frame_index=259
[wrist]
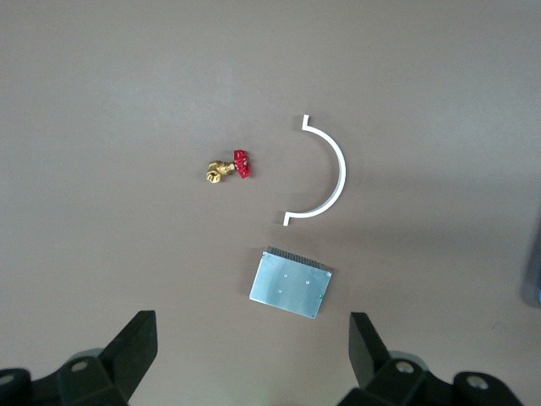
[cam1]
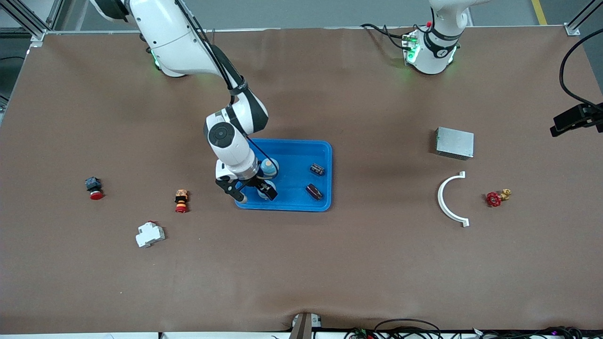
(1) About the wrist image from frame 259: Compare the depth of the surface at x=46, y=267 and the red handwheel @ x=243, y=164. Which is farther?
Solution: The surface at x=46, y=267
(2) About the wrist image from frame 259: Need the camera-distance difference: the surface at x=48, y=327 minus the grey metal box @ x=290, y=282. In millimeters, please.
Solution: About 92 mm
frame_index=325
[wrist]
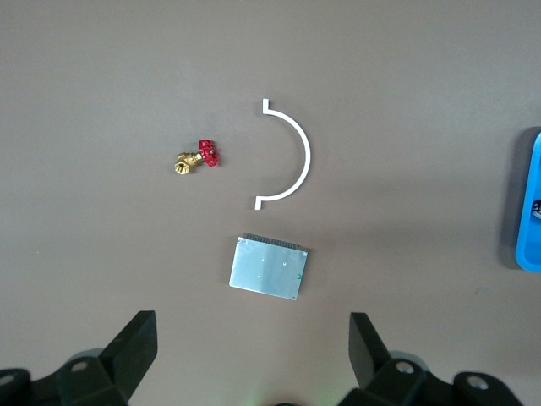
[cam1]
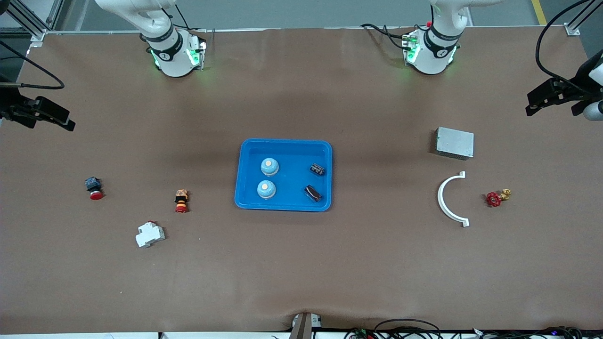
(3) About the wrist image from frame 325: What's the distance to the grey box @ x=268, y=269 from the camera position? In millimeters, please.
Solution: About 607 mm
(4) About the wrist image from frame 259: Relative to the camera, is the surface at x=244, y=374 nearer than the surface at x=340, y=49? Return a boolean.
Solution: False
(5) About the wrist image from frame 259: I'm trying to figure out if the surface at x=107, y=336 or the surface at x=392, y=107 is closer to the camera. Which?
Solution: The surface at x=392, y=107
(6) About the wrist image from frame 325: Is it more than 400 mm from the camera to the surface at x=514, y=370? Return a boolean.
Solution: True
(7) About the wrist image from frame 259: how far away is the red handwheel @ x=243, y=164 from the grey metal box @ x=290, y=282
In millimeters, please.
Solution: About 231 mm
